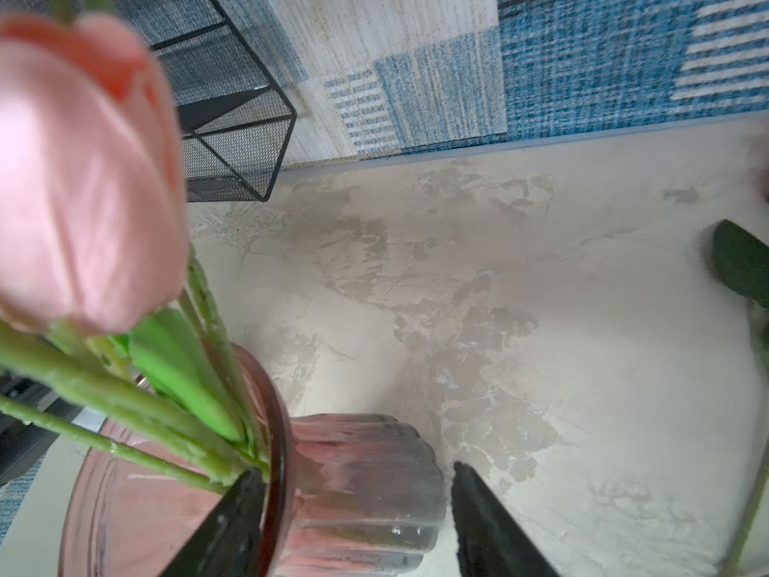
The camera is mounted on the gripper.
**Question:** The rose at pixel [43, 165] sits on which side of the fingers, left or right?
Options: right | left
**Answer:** left

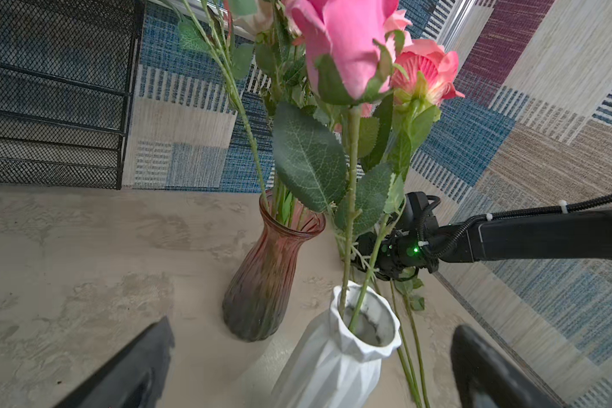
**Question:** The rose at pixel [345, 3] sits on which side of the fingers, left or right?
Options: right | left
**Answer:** right

